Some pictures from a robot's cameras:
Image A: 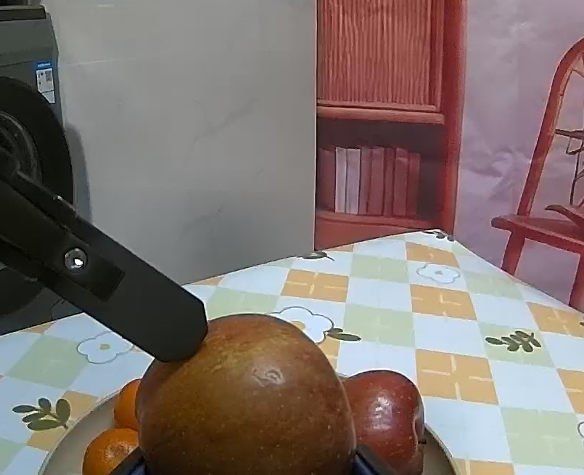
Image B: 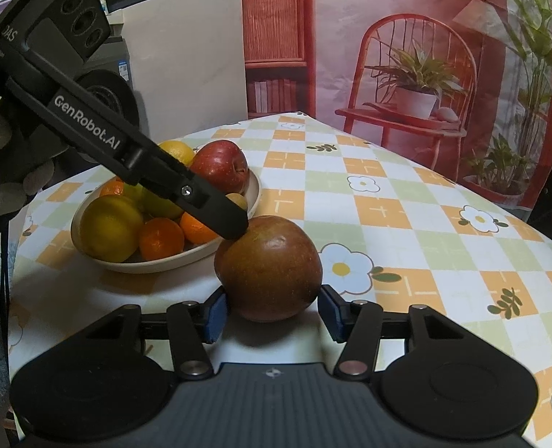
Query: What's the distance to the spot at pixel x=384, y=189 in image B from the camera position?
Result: I'd say 299 millimeters.
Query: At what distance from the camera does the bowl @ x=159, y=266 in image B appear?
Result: Roughly 172 millimeters.
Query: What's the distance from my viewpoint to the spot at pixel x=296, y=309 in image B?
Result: About 123 millimeters from the camera.
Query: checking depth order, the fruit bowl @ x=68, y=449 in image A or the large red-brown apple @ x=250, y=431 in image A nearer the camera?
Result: That would be the large red-brown apple.
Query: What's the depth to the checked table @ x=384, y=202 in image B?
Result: Approximately 277 millimeters.
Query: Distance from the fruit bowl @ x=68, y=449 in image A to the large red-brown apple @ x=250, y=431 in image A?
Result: About 167 millimeters, straight-line.
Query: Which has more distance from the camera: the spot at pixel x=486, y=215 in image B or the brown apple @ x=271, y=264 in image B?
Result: The spot at pixel x=486, y=215 in image B sits farther back.
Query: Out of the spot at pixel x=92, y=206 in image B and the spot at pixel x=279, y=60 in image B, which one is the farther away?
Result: The spot at pixel x=279, y=60 in image B sits farther back.
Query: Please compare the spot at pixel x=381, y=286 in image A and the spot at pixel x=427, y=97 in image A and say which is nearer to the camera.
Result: The spot at pixel x=381, y=286 in image A is the nearer one.
